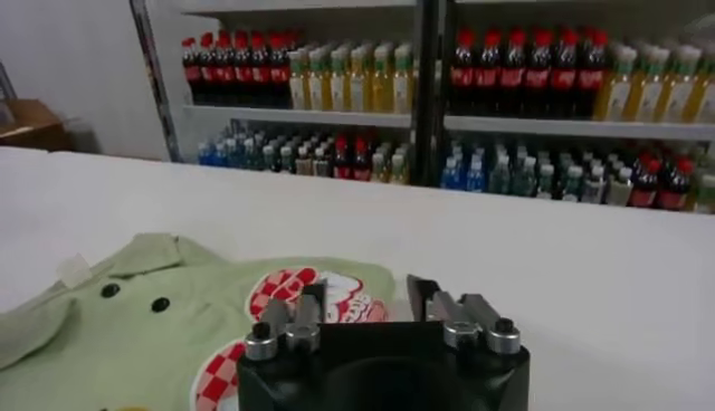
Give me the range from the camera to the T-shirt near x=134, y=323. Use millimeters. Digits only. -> 328
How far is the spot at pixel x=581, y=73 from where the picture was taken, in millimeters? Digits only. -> 1054
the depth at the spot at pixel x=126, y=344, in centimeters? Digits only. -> 30.9
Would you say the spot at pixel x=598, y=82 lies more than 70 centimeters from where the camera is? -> Yes
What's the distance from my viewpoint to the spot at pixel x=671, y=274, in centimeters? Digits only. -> 37.2
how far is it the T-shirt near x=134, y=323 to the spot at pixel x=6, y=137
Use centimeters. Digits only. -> 263.1
